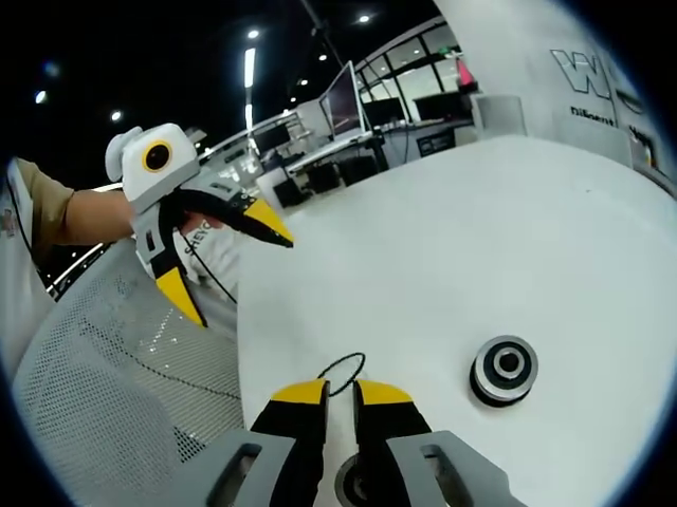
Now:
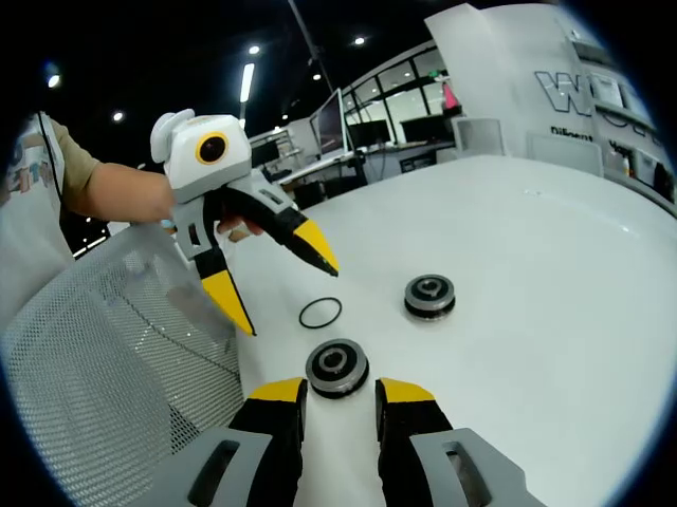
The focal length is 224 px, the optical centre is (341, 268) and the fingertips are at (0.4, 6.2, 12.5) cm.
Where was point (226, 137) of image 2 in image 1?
[168, 144]
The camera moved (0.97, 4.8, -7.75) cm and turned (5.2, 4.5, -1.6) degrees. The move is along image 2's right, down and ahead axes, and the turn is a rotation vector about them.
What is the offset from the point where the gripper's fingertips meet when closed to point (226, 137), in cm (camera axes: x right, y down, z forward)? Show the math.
Match in image 1: (168, 144)
Lens distortion: too large to triangulate
Depth ≈ 13.8 cm
Right of the camera ≈ -9.1 cm
Down from the camera ≈ -10.4 cm
From the fingertips = (right, down, depth) - fingertips = (-9.1, -10.4, 13.8) - (0.4, 6.2, 12.5) = (-9.5, -16.6, 1.3) cm
Is that point where the fingertips would close? no
